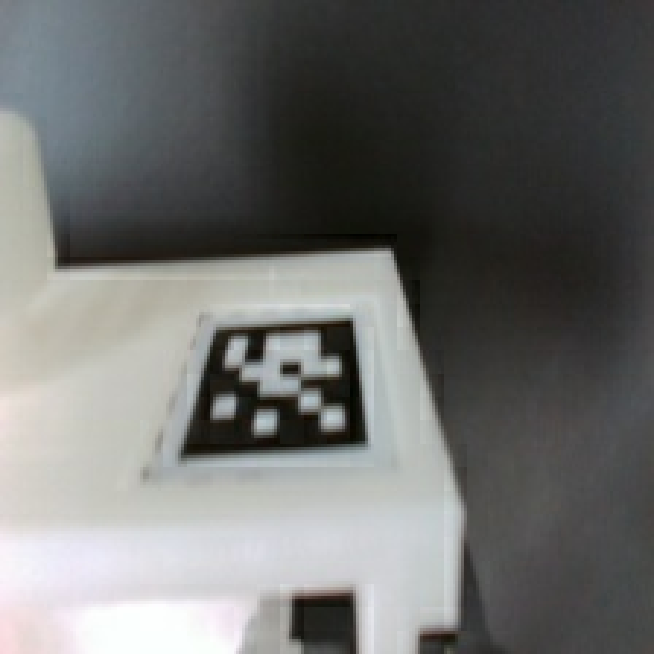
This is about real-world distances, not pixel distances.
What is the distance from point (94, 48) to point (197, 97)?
2.0 centimetres

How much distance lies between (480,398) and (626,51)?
0.153ft

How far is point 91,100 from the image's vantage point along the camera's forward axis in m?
0.092

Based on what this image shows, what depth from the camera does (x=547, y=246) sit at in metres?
0.094

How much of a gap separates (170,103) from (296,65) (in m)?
0.026

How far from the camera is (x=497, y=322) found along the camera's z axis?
0.321 ft

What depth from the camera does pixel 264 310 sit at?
7.9 cm

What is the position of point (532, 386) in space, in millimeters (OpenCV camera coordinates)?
(44, 8, 100)

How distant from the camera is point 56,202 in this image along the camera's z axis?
0.097 meters

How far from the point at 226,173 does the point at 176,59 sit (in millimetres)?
15

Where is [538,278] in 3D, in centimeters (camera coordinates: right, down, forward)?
(4.3, -0.5, 9.6)

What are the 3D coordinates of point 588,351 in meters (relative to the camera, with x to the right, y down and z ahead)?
(0.054, 0.004, 0.098)

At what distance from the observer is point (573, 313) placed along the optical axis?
9.7 cm

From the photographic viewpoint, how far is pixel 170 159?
0.310 ft

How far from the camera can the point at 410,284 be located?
0.319 ft

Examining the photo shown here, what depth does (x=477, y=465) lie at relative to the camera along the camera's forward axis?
10.5 centimetres
